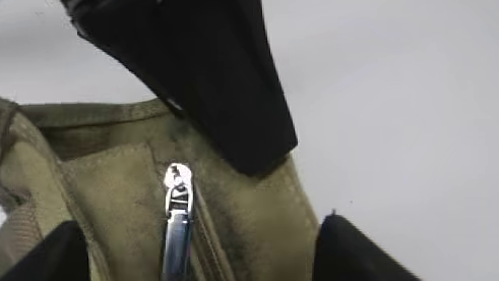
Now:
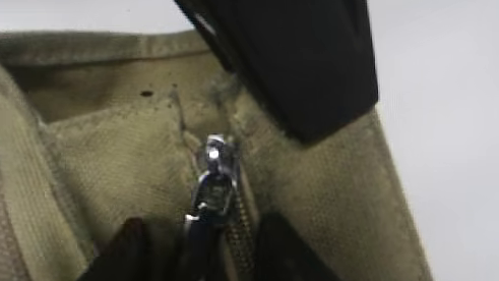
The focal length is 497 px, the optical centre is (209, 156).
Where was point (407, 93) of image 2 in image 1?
[359, 123]
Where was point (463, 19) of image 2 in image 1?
[403, 58]
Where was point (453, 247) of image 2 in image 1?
[410, 253]
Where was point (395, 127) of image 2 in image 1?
[351, 153]
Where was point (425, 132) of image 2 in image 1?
[377, 156]
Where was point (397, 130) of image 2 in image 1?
[353, 156]
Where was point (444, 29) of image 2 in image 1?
[387, 67]
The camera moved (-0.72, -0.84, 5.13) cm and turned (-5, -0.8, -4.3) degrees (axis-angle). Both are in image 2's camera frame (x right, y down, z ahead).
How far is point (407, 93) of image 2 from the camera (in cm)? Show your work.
Match in image 1: (359, 123)
Lens distortion: small
With the camera's turn undone = (359, 123) rotated by (5, 0.8, 4.3) degrees = (372, 91)
Parallax in x = 372 − 407 = -35 px
Pixels from centre = 372 − 209 = 163 px
Depth = (focal length × move right − pixels from centre × move ahead) ÷ parallax = (497 × (-0.72) − 163 × 5.13) ÷ (-35) = (-357.84 − 836.19) ÷ (-35) = -1194.03 ÷ (-35) = 34.1 cm
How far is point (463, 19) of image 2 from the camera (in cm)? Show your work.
Match in image 1: (403, 58)
Lens distortion: small
With the camera's turn undone = (403, 58) rotated by (5, 0.8, 4.3) degrees = (424, 27)
Parallax in x = 424 − 463 = -39 px
Pixels from centre = 424 − 209 = 215 px
Depth = (focal length × move right − pixels from centre × move ahead) ÷ parallax = (497 × (-0.72) − 215 × 5.13) ÷ (-39) = (-357.84 − 1102.95) ÷ (-39) = -1460.79 ÷ (-39) = 37.5 cm
